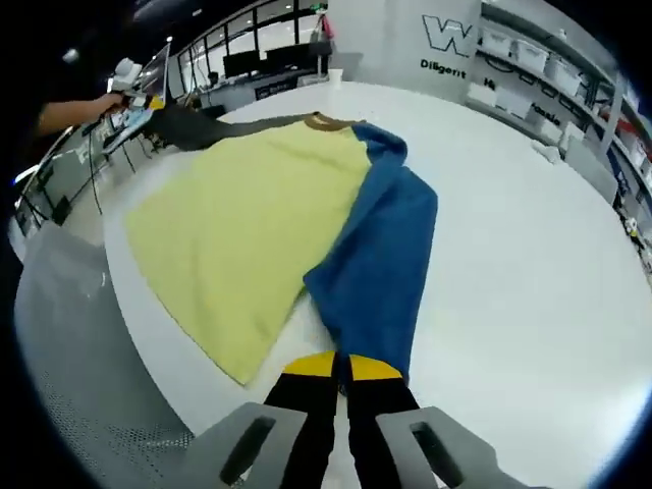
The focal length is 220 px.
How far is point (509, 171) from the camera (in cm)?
30.4
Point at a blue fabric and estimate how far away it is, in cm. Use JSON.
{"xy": [365, 287], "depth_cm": 16.4}
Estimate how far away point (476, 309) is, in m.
0.152
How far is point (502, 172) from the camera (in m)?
0.296
